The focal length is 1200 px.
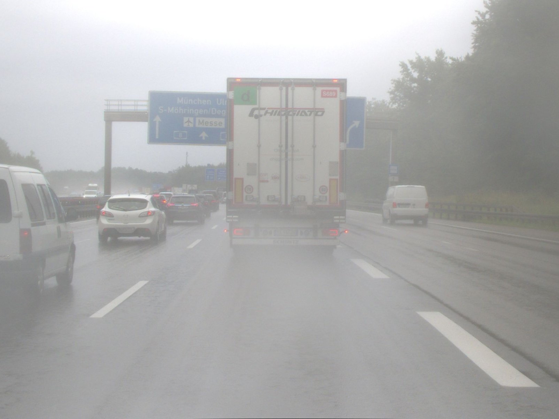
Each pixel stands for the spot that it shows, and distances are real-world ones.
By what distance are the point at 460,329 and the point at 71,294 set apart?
5214 mm

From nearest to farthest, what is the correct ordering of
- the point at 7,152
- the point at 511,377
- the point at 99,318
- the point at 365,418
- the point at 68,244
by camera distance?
the point at 511,377 < the point at 99,318 < the point at 7,152 < the point at 68,244 < the point at 365,418

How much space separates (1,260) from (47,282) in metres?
0.65

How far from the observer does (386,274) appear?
22.1 metres

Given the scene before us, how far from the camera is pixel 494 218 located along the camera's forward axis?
7305 centimetres

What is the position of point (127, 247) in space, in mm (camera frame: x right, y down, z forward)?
(-4434, 1100, 34941)

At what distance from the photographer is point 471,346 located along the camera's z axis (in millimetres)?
11869

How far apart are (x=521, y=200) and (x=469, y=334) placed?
67.3 m

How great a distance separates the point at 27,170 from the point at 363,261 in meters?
11.5

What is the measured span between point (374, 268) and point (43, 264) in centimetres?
949

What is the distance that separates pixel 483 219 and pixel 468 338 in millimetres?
64463

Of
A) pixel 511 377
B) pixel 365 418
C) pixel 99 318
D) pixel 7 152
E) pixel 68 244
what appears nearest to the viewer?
pixel 511 377

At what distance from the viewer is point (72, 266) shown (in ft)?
51.5

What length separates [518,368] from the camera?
1050 cm

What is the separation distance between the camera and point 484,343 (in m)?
12.2

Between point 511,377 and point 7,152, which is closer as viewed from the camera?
point 511,377

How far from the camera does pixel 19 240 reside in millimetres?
15517

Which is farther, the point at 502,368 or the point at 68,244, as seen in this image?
the point at 68,244

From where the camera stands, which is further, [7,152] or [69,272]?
[69,272]

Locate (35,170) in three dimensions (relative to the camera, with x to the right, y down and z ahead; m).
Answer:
(-3.32, -0.52, 16.30)

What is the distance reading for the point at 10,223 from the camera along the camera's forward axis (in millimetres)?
15507

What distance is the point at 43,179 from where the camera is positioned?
16.8m

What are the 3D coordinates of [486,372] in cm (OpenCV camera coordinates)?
(177, 138, 1023)
